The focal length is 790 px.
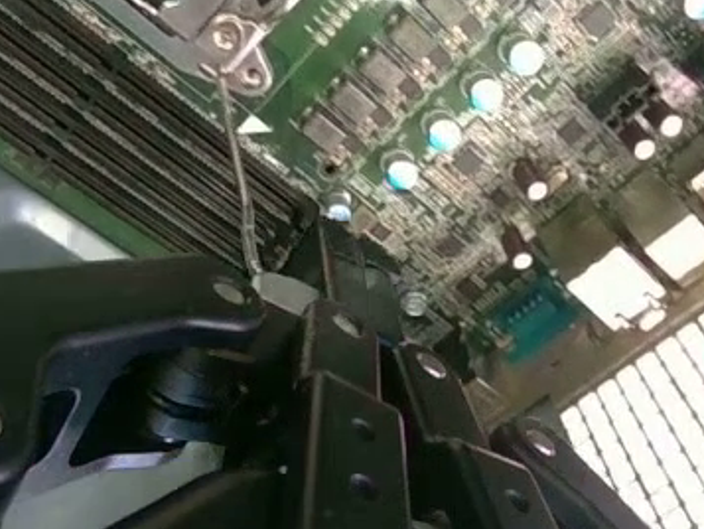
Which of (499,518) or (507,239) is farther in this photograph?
(507,239)

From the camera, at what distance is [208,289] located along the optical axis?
107mm

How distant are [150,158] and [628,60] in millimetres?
124

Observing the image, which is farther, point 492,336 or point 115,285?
point 492,336

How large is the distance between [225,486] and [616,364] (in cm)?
15.7

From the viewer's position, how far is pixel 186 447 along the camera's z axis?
0.109 m

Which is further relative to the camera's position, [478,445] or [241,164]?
[241,164]

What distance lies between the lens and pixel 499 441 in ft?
0.384

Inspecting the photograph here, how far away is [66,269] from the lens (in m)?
0.095

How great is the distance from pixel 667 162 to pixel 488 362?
0.251ft

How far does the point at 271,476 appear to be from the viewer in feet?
0.282

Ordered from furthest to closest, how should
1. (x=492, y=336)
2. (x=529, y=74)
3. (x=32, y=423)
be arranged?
(x=492, y=336) → (x=529, y=74) → (x=32, y=423)

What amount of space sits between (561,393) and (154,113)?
134mm

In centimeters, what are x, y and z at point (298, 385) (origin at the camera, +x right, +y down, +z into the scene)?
(-0.7, 1.6, 10.0)

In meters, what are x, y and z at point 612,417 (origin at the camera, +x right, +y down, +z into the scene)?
(0.067, 0.040, 0.207)

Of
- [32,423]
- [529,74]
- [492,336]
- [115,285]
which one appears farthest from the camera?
[492,336]

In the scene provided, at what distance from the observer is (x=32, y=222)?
205mm

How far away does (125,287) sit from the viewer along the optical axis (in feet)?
0.321

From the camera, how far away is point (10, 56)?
7.34 inches

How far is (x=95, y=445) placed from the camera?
99 millimetres

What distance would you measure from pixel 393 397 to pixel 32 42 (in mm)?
130

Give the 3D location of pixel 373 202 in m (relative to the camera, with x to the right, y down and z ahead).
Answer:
(0.006, -0.017, 0.221)
